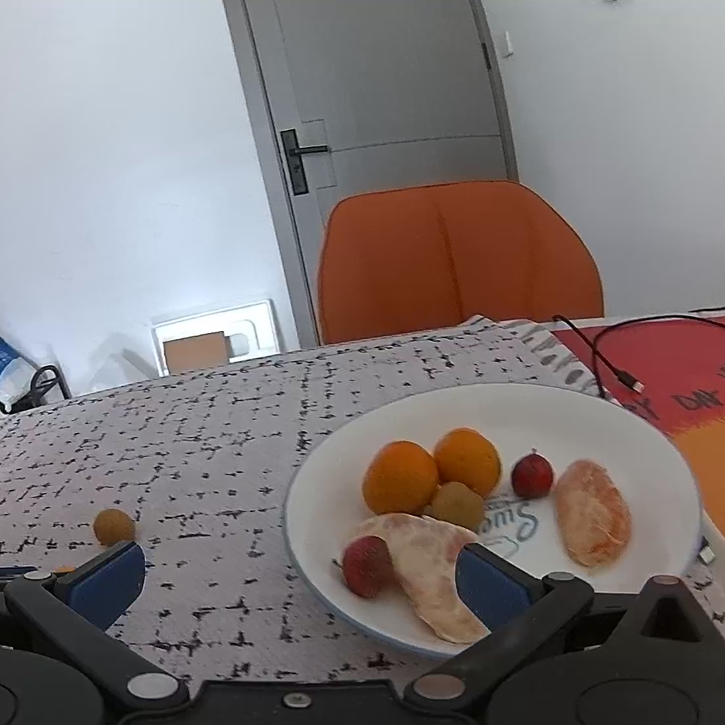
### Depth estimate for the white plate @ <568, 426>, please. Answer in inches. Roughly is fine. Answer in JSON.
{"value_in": 10}

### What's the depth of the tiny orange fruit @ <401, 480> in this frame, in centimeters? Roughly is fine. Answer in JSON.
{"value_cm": 24}

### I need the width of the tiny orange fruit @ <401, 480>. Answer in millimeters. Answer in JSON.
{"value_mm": 38}

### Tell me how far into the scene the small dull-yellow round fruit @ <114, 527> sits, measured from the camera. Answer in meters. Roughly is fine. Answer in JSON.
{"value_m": 0.29}

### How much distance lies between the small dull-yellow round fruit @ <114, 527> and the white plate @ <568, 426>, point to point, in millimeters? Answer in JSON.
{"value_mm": 285}

